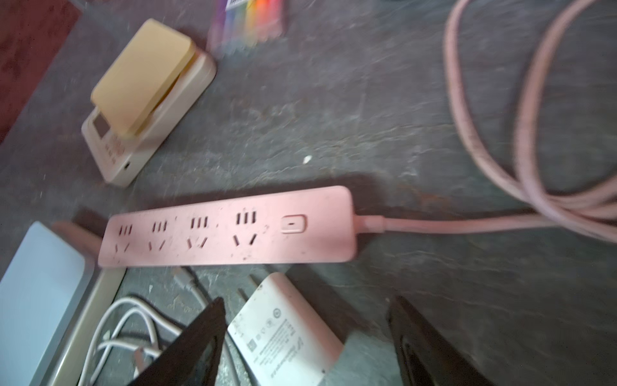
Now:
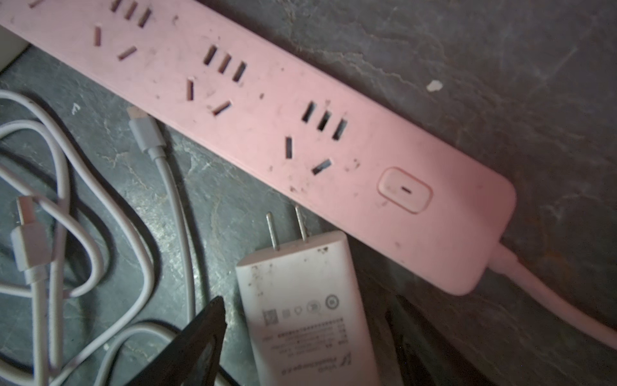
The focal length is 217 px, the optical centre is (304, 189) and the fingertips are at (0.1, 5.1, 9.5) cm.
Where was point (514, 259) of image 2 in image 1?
[380, 218]
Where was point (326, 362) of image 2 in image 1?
[291, 352]
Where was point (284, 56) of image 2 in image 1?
[220, 202]
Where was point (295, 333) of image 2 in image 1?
[267, 346]
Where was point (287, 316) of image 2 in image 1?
[259, 338]
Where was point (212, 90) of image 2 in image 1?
[197, 237]
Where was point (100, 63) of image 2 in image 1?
[153, 256]
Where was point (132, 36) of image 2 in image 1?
[162, 236]
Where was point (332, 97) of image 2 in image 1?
[245, 205]
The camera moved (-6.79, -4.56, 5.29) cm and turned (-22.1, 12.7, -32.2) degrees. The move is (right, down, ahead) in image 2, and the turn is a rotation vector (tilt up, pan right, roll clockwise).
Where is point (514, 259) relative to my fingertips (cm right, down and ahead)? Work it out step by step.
Match in image 1: (380, 218)
Lens distortion: small
Without the rotation = (380, 218) rotated by (22.1, -12.7, 32.2) degrees = (328, 159)
Parallax in x = 328 − 514 = -186 px
Pixels from centre = 328 − 304 = 24 px
Depth = (focal length × move right − pixels from centre × move ahead) ÷ parallax = (217 × (-6.79) − 24 × 5.29) ÷ (-186) = (-1473.43 − 126.96) ÷ (-186) = -1600.39 ÷ (-186) = 8.6 cm
Right of the camera ≈ 8.3 cm
Down from the camera ≈ 2.6 cm
From the fingertips = (right, down, depth) − fingertips = (8.3, 2.6, 8.6) − (0.1, 5.1, 9.5) = (8.2, -2.5, -0.9) cm
Would the fingertips close on that exact spot? no
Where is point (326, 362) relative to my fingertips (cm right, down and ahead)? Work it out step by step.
Match in image 1: (291, 352)
Lens distortion: small
Without the rotation = (291, 352) rotated by (22.1, -12.7, 32.2) degrees = (193, 217)
Parallax in y = 217 − 362 = -145 px
Pixels from centre = 217 − 189 = 28 px
Depth = (focal length × move down − pixels from centre × move ahead) ÷ parallax = (217 × (-4.56) − 28 × 5.29) ÷ (-145) = (-989.52 − 148.12) ÷ (-145) = -1137.64 ÷ (-145) = 7.8 cm
Right of the camera ≈ 0.8 cm
Down from the camera ≈ 5.9 cm
From the fingertips = (right, down, depth) − fingertips = (0.8, 5.9, 7.8) − (0.1, 5.1, 9.5) = (0.7, 0.8, -1.7) cm
Would the fingertips close on that exact spot? yes
